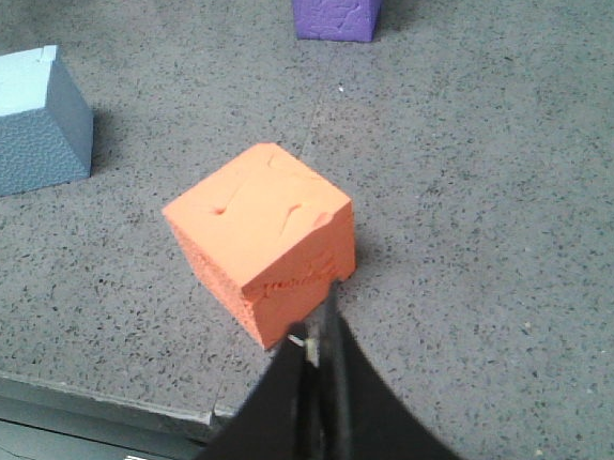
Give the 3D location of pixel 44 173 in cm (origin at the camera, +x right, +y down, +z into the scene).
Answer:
(-16.2, -3.5, 32.7)

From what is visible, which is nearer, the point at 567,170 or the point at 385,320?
the point at 385,320

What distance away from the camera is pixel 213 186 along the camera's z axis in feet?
0.790

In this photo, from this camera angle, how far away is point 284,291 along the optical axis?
0.232m

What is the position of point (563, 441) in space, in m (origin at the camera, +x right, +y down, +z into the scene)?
(0.104, 0.086, 0.218)

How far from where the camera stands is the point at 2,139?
0.300 metres

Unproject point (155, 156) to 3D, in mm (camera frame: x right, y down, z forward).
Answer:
(-99, -48, 344)

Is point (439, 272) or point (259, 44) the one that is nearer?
point (439, 272)

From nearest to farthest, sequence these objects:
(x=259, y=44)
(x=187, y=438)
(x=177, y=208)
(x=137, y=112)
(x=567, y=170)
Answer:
(x=177, y=208)
(x=187, y=438)
(x=567, y=170)
(x=137, y=112)
(x=259, y=44)

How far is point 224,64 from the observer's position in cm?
39.8

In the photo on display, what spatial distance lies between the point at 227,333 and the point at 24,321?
0.360ft

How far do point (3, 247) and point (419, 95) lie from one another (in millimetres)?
276

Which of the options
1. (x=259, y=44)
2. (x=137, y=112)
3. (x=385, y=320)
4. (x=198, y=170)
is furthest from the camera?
(x=259, y=44)

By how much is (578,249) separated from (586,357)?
5.9cm

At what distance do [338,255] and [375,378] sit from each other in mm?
162

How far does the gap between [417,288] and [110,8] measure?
1.246 ft

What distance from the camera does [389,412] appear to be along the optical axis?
7.8cm

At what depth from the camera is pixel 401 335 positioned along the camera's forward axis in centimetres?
25.2

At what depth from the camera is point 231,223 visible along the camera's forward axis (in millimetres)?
226

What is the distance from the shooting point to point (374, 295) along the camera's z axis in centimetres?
26.6

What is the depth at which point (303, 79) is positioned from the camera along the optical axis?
377mm

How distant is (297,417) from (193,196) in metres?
0.174
